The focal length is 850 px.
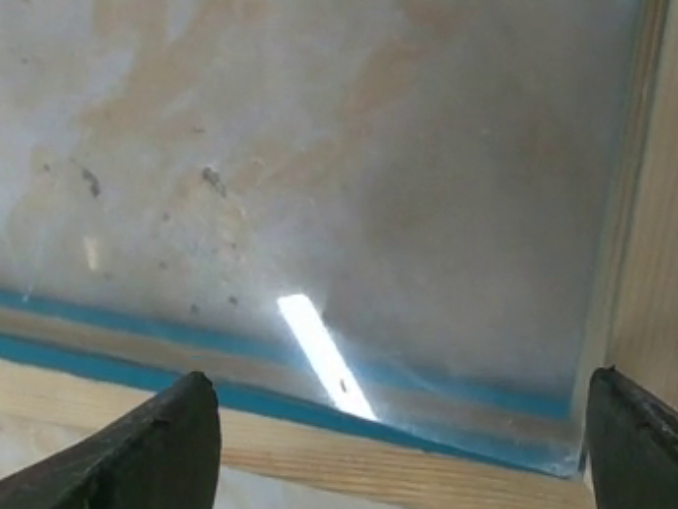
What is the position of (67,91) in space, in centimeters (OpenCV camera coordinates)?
(-5.7, -3.5, 18.7)

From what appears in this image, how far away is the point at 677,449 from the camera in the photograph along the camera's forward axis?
0.100 m

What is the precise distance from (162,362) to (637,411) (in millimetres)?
121

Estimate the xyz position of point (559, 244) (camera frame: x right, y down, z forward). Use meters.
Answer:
(0.043, -0.002, 0.162)

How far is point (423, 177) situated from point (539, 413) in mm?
55

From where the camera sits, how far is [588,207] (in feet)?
0.516

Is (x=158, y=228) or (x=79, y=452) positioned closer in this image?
(x=79, y=452)

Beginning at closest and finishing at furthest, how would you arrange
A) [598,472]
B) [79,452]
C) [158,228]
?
[79,452]
[598,472]
[158,228]

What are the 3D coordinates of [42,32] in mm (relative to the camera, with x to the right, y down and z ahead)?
(-61, -46, 184)

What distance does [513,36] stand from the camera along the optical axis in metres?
0.151

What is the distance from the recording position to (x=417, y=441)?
6.72 inches

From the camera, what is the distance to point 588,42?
147 mm

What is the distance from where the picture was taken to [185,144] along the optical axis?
182mm

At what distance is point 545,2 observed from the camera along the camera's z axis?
147 millimetres

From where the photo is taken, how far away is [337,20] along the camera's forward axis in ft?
0.530

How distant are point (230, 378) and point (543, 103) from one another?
0.311 feet

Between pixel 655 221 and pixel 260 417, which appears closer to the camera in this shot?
pixel 655 221

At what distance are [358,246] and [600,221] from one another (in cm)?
4.9

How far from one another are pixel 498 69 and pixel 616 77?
0.84 inches

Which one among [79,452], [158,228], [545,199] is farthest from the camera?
[158,228]

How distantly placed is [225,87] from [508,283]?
0.069 meters

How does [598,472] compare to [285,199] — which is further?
[285,199]

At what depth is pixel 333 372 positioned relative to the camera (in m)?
0.189
